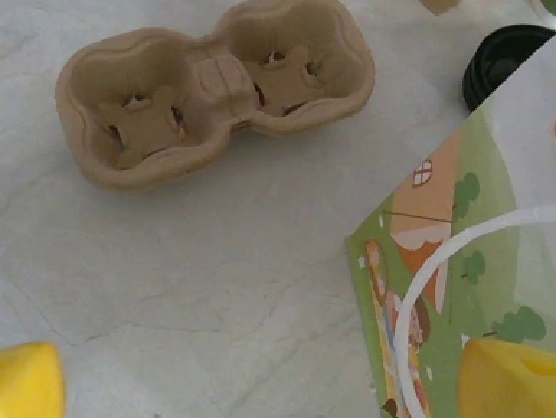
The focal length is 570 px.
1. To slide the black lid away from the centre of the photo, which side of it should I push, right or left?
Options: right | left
left
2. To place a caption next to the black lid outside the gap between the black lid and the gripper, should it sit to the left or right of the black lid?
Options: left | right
right
